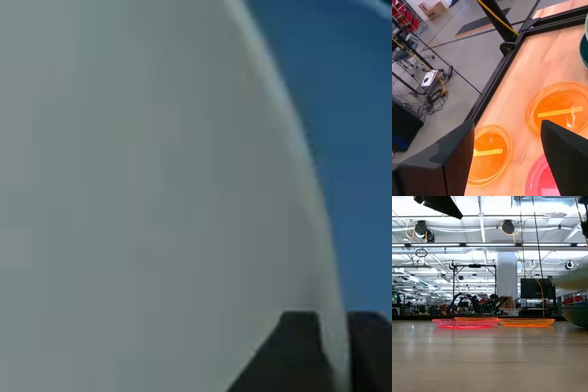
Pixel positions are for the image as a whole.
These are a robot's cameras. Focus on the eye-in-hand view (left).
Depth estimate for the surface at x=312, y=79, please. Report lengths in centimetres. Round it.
22 cm

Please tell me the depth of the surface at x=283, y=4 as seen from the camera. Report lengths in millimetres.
212 mm

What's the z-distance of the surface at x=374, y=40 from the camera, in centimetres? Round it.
21 cm

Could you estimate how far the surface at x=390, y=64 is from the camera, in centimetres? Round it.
21 cm

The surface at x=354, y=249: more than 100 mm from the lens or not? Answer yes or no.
yes

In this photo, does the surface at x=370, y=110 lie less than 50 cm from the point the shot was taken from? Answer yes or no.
yes

